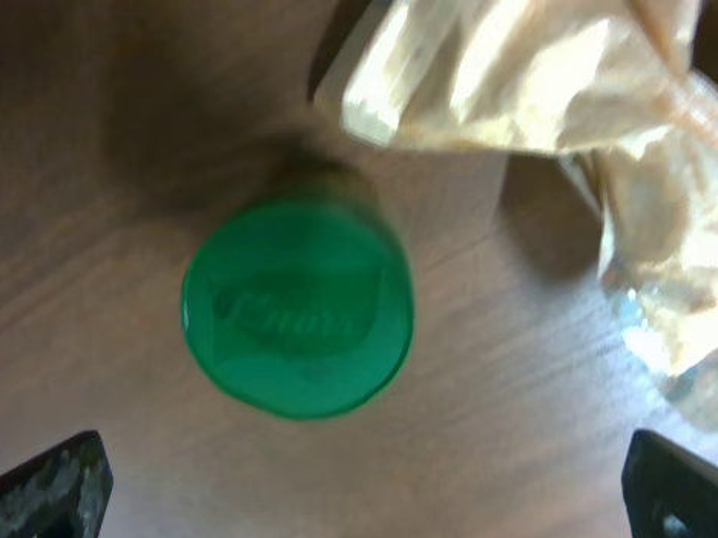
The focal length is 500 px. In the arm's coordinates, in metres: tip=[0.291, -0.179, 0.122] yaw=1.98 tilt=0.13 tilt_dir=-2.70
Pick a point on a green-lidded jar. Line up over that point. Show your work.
Green-lidded jar: pixel (298, 305)
Spot straight below the gripper: (371, 349)
Gap right in the picture ≈ -0.020 m
Gap up in the picture ≈ 0.012 m
Picture right, in the arm's axes = (cos(yaw), sin(yaw)) = (cos(1.98), sin(1.98)) = (-0.398, 0.917)
Picture up, in the arm's axes = (-sin(yaw), cos(yaw)) = (-0.917, -0.398)
Move = gap right × picture right + gap up × picture up = -0.020 × (-0.398, 0.917) + 0.012 × (-0.917, -0.398) = (-0.003, -0.023) m
Target = tip + move = (0.291, -0.179) + (-0.003, -0.023) = (0.288, -0.202) m
Distance to move = √((-0.003)² + (-0.023)²) = 0.023 m
Lined up before moving (within 0.02 m)? 0.023 ≥ 0.02, so no
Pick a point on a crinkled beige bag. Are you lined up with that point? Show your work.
Crinkled beige bag: pixel (546, 77)
Spot straight below the gripper: (371, 349)
Gap right in the picture ≈ 0.056 m
Gap up in the picture ≈ 0.075 m
Picture right, in the arm's axes = (cos(yaw), sin(yaw)) = (cos(1.98), sin(1.98)) = (-0.398, 0.917)
Picture up, in the arm's axes = (-sin(yaw), cos(yaw)) = (-0.917, -0.398)
Move = gap right × picture right + gap up × picture up = 0.056 × (-0.398, 0.917) + 0.075 × (-0.917, -0.398) = (-0.091, 0.022) m
Target = tip + move = (0.291, -0.179) + (-0.091, 0.022) = (0.200, -0.157) m
Distance to move = √((-0.091)² + 0.022²) = 0.094 m
Lined up (within 0.02 m)? 0.094 ≥ 0.02, so no
